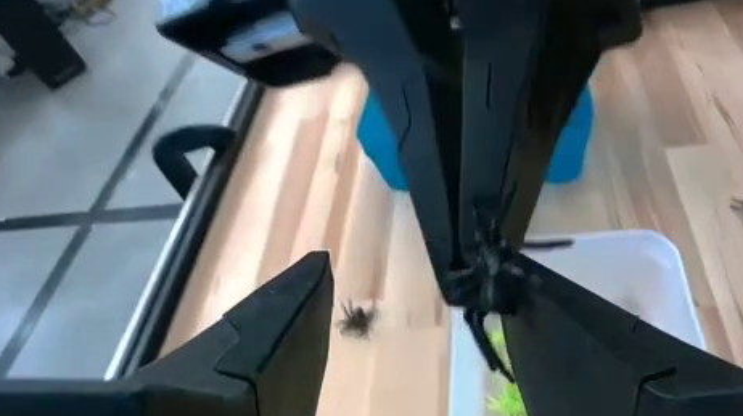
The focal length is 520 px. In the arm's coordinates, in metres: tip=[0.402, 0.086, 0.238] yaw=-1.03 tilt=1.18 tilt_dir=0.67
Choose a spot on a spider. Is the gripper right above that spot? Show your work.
Spider: pixel (488, 281)
Spot straight below the gripper: (421, 279)
Offset right in the picture ≈ 0.014 m
Offset up in the picture ≈ -0.006 m
Picture right, in the arm's axes = (cos(yaw), sin(yaw)) = (cos(-1.03), sin(-1.03)) = (0.515, -0.857)
Picture up, in the arm's axes = (-sin(yaw), cos(yaw)) = (0.857, 0.515)
Move = offset right * picture right + offset up * picture up = 0.014 * (0.515, -0.857) + (-0.006) * (0.857, 0.515) = (0.002, -0.015) m
Target = tip + move = (0.402, 0.086) + (0.002, -0.015) = (0.404, 0.071) m
Length of the move = sqrt(0.002^2 + (-0.015)^2) = 0.015 m
Lined up (within 0.02 m)? 0.015 < 0.02, so yes
